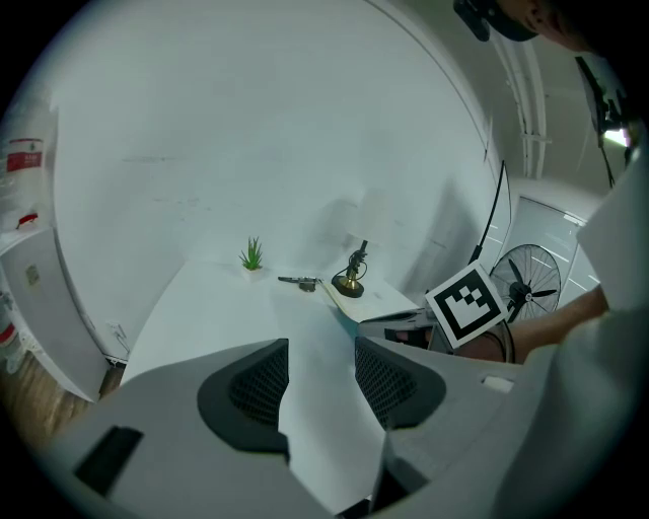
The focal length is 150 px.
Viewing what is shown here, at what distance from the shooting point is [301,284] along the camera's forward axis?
1.615 ft

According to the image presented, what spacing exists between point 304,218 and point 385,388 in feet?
1.70

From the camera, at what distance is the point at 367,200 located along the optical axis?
0.47 meters

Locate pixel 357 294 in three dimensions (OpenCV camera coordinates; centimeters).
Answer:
(12.0, 13.2, 55.3)

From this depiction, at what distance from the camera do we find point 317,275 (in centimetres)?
62.6

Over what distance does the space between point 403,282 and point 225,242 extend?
1010mm

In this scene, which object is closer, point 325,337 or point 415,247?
point 325,337

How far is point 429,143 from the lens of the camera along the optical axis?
60.2 cm

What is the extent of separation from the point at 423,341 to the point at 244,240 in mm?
522

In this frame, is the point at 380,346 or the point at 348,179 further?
the point at 348,179

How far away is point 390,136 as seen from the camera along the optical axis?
20.24 inches

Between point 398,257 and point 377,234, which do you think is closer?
point 377,234

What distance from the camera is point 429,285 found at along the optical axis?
1179mm

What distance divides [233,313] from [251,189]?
356mm

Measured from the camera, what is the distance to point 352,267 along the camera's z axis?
0.55 meters

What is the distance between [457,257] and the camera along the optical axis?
1.28m

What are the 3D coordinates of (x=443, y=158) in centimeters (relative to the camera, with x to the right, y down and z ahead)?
(71.1, -60.6, 68.4)

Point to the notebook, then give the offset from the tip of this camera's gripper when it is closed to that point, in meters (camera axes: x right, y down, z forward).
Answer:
(377,297), offset (0.211, 0.107, 0.499)
